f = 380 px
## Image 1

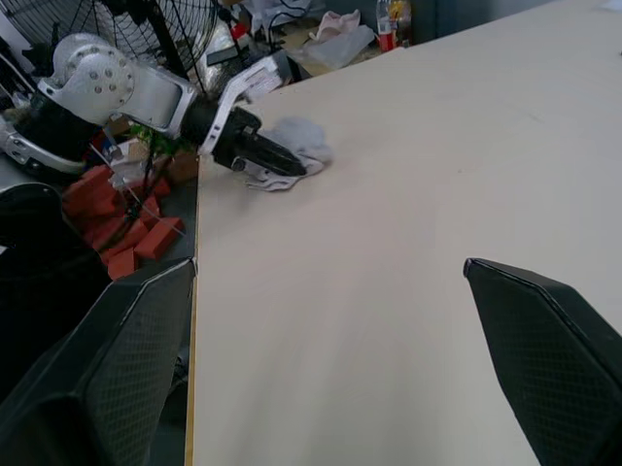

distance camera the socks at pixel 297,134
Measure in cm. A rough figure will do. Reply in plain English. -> I'd estimate 51 centimetres.
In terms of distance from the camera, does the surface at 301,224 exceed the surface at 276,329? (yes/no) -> yes
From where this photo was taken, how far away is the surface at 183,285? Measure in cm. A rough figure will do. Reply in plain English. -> It's about 9 centimetres away.
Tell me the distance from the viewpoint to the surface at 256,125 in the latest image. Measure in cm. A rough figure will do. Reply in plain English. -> Close to 41 centimetres.
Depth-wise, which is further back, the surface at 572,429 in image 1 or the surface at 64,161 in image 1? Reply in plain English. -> The surface at 64,161 in image 1 is the more distant one.
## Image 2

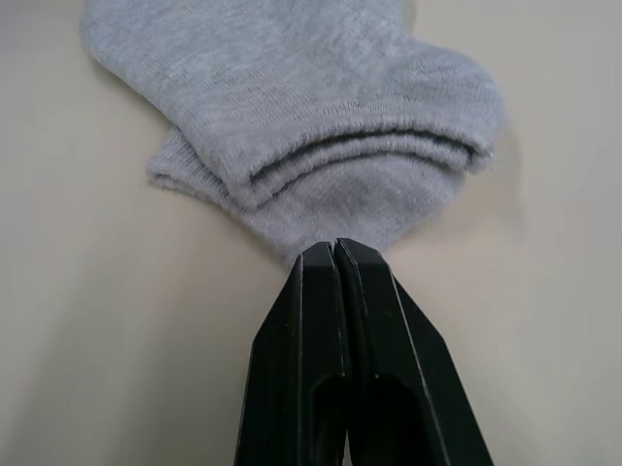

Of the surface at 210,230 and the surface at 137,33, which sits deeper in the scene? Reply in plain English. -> The surface at 137,33.
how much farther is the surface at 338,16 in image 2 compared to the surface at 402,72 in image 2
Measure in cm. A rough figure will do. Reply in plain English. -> It's 2 centimetres farther away.
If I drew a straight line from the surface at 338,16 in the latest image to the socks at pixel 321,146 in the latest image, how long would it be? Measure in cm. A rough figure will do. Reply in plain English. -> Close to 7 centimetres.
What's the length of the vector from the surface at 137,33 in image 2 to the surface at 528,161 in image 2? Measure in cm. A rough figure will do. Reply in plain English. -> It comes to 15 centimetres.
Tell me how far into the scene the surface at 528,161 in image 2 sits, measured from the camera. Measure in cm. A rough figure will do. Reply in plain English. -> That's 11 centimetres.
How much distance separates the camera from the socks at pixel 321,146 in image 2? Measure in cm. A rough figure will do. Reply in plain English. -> I'd estimate 11 centimetres.
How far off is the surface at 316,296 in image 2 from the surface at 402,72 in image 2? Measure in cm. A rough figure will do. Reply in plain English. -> Roughly 9 centimetres.
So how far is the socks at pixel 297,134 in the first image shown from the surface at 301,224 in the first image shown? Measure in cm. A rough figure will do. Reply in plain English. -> Around 17 centimetres, point to point.
